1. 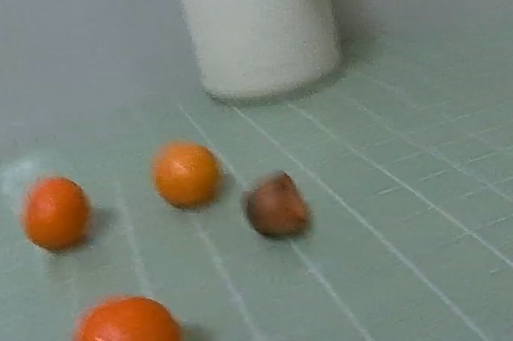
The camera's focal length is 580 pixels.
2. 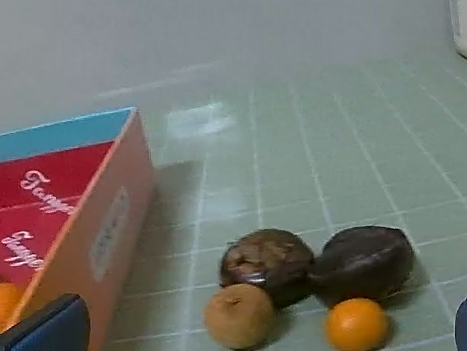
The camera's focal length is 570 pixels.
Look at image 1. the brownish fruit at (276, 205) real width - 2.9 centimetres
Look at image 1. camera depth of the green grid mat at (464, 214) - 25.1 centimetres
